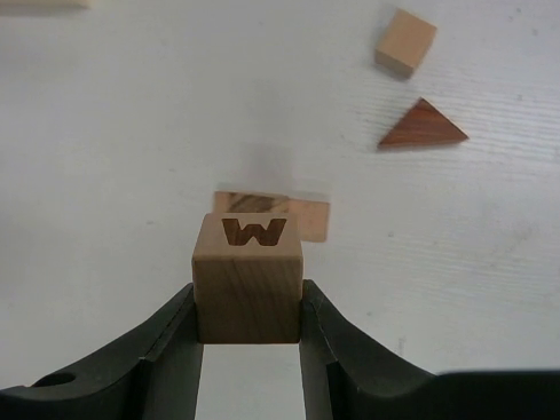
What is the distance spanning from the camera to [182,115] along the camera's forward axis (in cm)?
37.0

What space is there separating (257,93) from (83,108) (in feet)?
0.51

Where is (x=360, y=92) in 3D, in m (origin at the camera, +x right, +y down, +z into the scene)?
(0.059, -0.088, 0.343)

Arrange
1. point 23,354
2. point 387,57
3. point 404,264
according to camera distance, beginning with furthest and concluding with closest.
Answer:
point 23,354
point 404,264
point 387,57

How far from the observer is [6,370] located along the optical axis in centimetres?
41.6

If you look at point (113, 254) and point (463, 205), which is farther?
point (113, 254)

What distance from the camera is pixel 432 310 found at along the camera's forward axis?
340 millimetres

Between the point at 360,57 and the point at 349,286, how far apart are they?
17.3 centimetres

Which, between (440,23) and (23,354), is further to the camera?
(23,354)

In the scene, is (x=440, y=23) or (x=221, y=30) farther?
(x=221, y=30)

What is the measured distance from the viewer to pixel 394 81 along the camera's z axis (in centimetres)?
33.8

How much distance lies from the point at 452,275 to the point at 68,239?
32.3 centimetres

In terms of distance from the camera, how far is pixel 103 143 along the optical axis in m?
0.39

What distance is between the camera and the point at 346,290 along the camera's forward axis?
1.154 feet

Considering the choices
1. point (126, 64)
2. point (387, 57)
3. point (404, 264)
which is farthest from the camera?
point (126, 64)

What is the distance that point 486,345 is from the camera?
33.3 cm

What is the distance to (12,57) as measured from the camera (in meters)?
0.40

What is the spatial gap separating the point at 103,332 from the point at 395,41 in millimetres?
334

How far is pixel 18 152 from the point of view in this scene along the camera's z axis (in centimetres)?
40.2

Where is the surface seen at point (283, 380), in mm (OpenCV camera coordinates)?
(3, 140, 365)

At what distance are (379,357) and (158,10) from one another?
1.192 ft

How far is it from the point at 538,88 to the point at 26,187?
0.42 meters

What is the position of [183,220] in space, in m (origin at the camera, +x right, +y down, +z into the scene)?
(-0.080, 0.009, 0.375)
